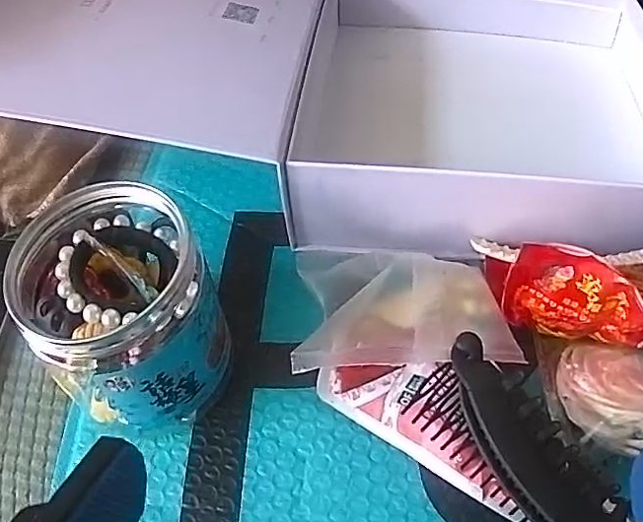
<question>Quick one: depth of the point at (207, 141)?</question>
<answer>About 0.262m</answer>
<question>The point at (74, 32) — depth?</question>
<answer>About 0.292m</answer>
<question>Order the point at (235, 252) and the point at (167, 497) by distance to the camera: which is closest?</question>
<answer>The point at (167, 497)</answer>
